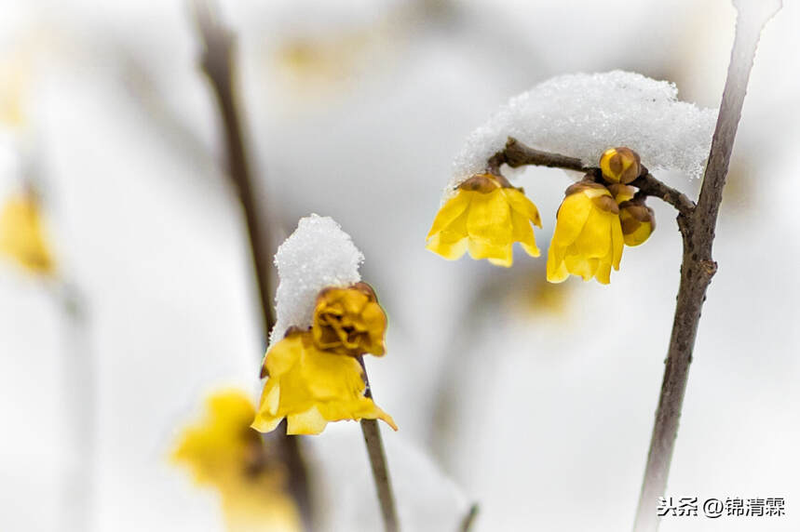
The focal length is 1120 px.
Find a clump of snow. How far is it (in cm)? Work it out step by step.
Location: (597, 123)
Edges: (472, 132), (714, 119)
Size in pixels = sqrt((714 - 472)^2 + (132 - 119)^2) = 242 px
True size ≈ 4.5 cm
Distance = focal length * true size / size in pixels = 1120 * 4.5 / 242 = 20.8 cm
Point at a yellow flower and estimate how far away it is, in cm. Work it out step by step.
Location: (312, 388)
Edges: (267, 379), (390, 416)
Size in pixels = sqrt((390 - 267)^2 + (416 - 379)^2) = 128 px
True size ≈ 2.1 cm
Distance = focal length * true size / size in pixels = 1120 * 2.1 / 128 = 18.4 cm
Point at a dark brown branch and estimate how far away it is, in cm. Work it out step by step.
Location: (569, 163)
Edges: (494, 153), (694, 204)
Size in pixels = sqrt((694 - 494)^2 + (204 - 153)^2) = 206 px
True size ≈ 3.6 cm
Distance = focal length * true size / size in pixels = 1120 * 3.6 / 206 = 19.6 cm
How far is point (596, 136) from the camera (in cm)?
20.5
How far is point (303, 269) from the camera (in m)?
0.190
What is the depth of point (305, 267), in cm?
19.0
